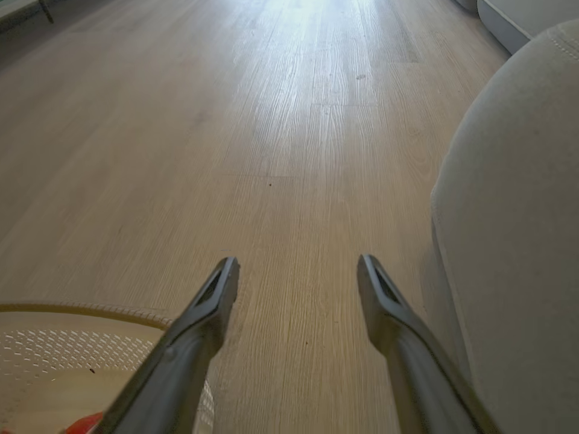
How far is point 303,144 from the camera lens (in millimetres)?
694

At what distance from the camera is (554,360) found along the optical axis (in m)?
0.180

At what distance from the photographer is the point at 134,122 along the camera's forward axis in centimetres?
79.1

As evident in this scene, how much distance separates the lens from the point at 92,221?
56.8 cm

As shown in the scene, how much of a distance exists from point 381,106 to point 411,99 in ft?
0.309

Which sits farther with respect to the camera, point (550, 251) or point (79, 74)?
point (79, 74)

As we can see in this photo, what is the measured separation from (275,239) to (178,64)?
2.746 ft

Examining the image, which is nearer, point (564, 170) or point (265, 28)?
point (564, 170)

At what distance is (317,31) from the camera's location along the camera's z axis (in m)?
1.184

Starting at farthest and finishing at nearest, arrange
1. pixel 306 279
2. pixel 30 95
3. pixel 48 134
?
pixel 30 95
pixel 48 134
pixel 306 279

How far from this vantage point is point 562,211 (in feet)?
0.612

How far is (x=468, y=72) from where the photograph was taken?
89.7 centimetres

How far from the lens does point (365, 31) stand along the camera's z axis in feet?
3.785

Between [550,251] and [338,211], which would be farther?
[338,211]

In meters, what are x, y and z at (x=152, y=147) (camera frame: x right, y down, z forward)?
(-0.326, -0.164, 0.710)

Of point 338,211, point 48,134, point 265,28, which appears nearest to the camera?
point 338,211

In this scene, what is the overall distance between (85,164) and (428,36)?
3.987 feet

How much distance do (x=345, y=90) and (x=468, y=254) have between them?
2.273 feet

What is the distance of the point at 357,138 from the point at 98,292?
600mm

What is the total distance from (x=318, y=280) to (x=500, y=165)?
28.9 centimetres

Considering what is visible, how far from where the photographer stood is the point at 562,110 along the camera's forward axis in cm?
19.9

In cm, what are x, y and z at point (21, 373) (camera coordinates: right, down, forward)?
(-29.2, 17.0, 31.7)

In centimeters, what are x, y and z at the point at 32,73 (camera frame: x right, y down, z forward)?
(-91.9, -51.4, 104.0)
